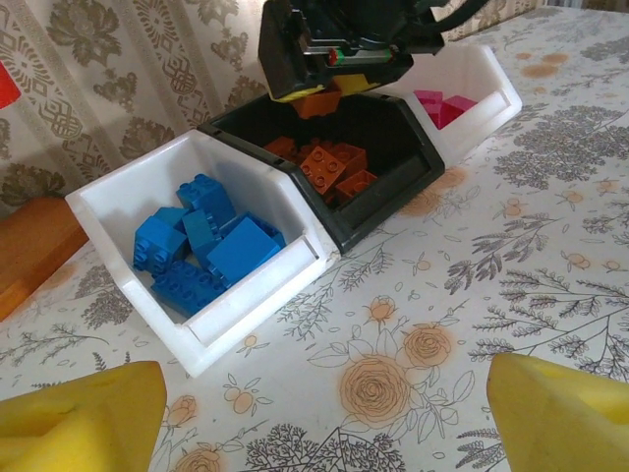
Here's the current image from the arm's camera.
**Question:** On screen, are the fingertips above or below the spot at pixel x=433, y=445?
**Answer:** Above.

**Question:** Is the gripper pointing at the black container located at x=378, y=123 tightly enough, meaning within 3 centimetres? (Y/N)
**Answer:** N.

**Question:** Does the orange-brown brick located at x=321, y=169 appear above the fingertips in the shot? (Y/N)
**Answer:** Y.

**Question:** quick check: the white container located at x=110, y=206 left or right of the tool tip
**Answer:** Left.

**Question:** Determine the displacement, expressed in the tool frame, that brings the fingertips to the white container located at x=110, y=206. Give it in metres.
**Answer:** Left: 0.173 metres; down: 0.043 metres; forward: 0.222 metres.

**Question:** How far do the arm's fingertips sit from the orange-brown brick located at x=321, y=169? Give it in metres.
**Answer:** 0.249 metres.

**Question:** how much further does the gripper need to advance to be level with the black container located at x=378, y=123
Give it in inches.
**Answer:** 10.4 inches.

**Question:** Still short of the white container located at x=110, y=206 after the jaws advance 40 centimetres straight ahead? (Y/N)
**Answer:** N.

